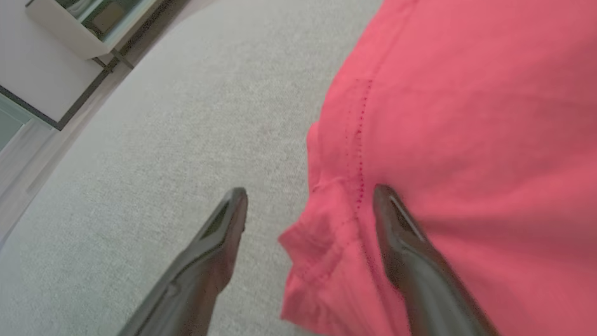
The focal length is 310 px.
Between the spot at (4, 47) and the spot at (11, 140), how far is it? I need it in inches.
Measured point to point, the spot at (11, 140) and the spot at (4, 47) are 39.0 in apart.

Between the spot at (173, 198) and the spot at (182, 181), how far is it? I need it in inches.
Measured point to point, the spot at (182, 181) and the spot at (173, 198) are 0.5 in apart.

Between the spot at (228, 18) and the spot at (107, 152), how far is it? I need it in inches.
Measured point to point, the spot at (107, 152) and the spot at (228, 18) are 7.3 in apart.

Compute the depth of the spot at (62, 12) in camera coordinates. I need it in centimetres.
The camera sees the spot at (62, 12) at a depth of 150.6 cm.

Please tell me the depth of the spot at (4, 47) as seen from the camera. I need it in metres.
From the lens, the spot at (4, 47) is about 1.562 m away.

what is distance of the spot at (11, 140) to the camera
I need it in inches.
The range from the camera to the spot at (11, 140) is 88.3 in.

